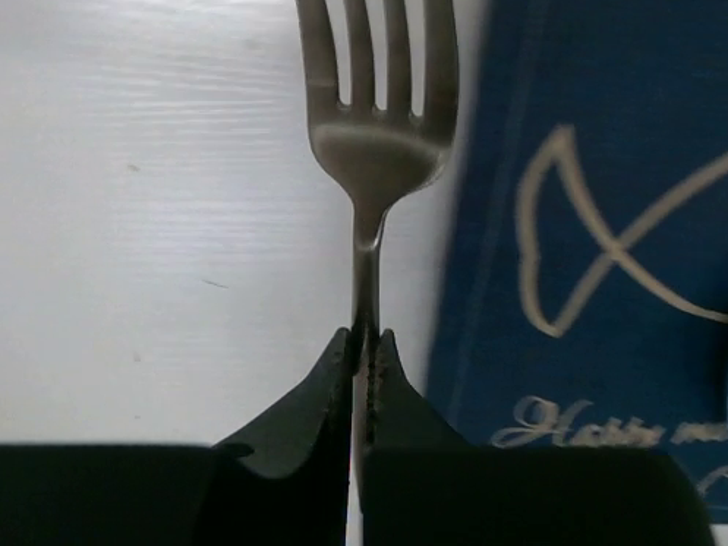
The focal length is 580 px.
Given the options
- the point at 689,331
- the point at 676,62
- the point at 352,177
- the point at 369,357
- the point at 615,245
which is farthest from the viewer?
the point at 689,331

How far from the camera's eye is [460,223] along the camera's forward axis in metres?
0.228

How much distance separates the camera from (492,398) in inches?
11.06

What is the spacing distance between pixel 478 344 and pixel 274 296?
3.71 inches

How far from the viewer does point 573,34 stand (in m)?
0.191

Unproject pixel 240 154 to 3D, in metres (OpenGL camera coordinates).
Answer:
(-0.045, 0.044, -0.214)

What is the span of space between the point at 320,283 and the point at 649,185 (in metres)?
0.139

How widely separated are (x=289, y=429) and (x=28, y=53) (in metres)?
0.176

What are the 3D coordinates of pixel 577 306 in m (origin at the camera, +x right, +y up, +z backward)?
(0.095, -0.015, -0.252)

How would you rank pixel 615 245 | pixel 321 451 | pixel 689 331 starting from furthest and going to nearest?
pixel 689 331
pixel 615 245
pixel 321 451

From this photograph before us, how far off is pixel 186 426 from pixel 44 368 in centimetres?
7.0

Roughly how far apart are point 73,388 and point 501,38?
238 millimetres

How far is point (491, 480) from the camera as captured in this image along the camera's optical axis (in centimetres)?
3.3

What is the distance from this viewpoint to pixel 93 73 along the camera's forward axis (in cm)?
19.7

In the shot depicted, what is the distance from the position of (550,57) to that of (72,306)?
0.699 feet

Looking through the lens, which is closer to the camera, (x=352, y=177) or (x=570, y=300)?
(x=352, y=177)

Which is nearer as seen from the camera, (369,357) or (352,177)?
(369,357)

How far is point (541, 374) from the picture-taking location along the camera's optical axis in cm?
27.3

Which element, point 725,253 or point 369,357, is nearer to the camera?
point 369,357

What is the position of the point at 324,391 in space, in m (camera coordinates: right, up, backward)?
(-0.007, -0.021, -0.101)

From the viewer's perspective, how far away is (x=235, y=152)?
0.700 feet

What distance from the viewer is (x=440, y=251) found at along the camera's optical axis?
0.237 meters

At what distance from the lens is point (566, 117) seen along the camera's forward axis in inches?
8.12
